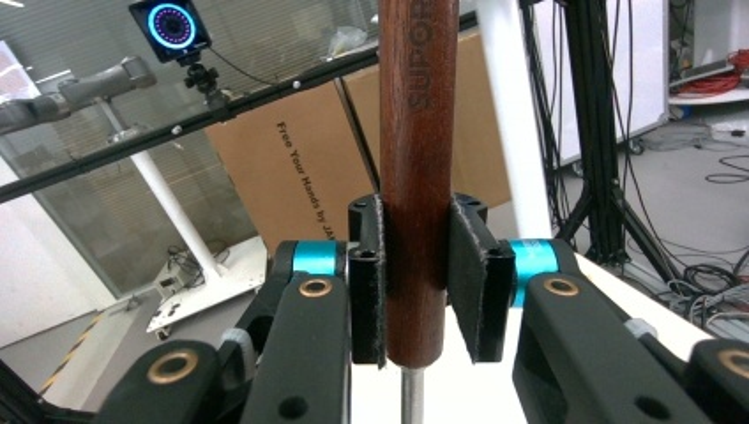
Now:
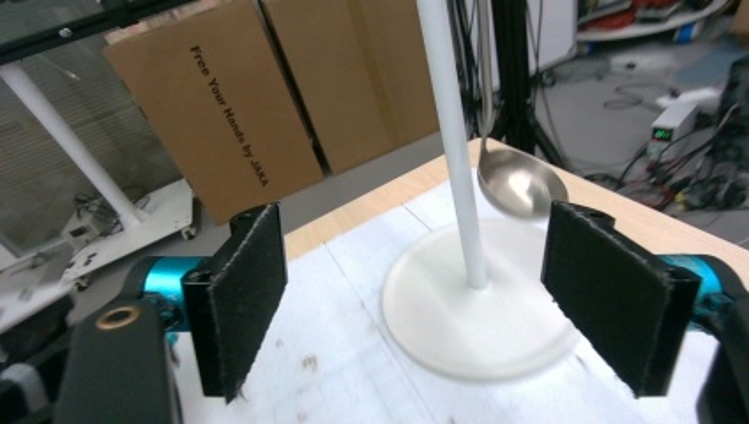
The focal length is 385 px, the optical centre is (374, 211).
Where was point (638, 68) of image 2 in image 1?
[746, 135]
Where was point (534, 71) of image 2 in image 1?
[619, 138]
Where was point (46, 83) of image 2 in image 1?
[157, 150]
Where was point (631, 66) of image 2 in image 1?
[738, 133]
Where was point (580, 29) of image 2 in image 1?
[673, 92]
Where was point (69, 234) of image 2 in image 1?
[159, 283]
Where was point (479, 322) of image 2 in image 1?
out of view
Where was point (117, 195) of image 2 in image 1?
[201, 248]
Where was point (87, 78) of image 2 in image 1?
[189, 145]
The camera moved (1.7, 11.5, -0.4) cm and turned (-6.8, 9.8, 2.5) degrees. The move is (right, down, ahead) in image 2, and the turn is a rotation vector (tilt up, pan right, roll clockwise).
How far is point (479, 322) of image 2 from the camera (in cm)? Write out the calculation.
In image 1: out of view, so can't triangulate
Estimated depth ≈ 36.4 cm
